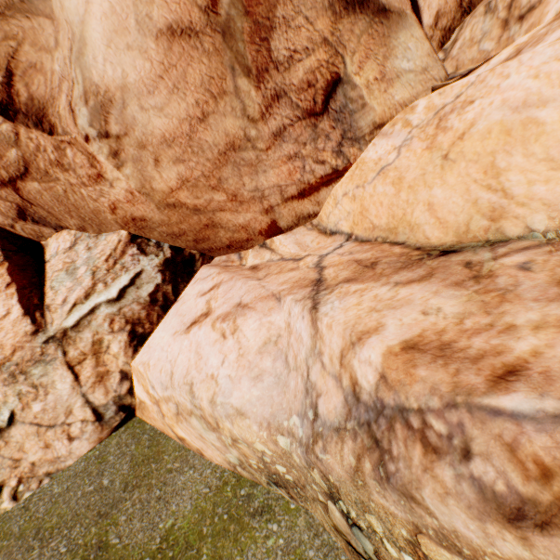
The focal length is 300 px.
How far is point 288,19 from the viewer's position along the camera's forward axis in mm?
5723

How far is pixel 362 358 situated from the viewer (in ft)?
9.57

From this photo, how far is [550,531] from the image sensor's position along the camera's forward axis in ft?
4.66

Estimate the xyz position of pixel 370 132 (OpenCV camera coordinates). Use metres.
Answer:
(1.97, -3.24, 6.49)

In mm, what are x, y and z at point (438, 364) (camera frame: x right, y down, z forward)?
(1214, 645, 2303)

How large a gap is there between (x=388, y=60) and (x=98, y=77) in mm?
5932

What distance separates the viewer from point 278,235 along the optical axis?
24.9 feet

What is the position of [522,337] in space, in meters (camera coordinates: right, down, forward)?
(1.77, 0.42, 2.21)

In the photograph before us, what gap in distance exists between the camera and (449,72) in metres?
7.26

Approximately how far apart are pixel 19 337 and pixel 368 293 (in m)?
6.82

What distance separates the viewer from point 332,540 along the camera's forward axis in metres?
3.87

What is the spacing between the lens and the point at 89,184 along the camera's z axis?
19.8 ft

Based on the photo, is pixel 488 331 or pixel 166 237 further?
pixel 166 237

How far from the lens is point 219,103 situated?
536 centimetres

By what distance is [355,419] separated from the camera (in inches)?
110

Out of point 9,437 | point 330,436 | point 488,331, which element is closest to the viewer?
point 488,331

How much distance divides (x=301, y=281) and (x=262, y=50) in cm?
432

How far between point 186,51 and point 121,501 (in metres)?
7.80

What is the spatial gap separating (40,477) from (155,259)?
488 centimetres

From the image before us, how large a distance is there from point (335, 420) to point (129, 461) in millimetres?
4908

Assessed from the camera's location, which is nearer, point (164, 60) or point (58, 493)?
point (164, 60)

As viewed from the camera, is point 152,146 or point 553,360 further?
point 152,146

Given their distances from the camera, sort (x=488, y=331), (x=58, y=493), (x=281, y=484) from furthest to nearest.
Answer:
(x=58, y=493), (x=281, y=484), (x=488, y=331)
